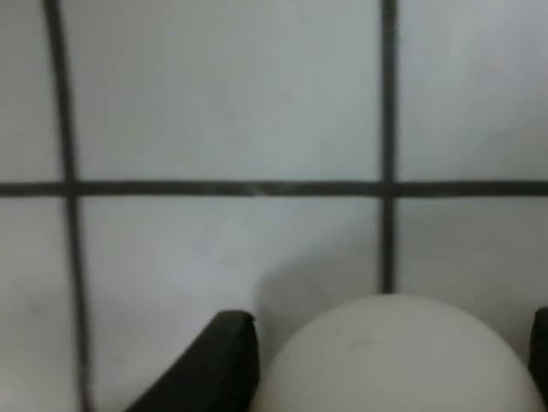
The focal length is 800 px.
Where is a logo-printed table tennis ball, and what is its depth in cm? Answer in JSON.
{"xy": [396, 388], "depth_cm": 8.8}
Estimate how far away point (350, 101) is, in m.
0.113
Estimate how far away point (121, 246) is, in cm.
12.1
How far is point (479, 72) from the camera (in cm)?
11.0
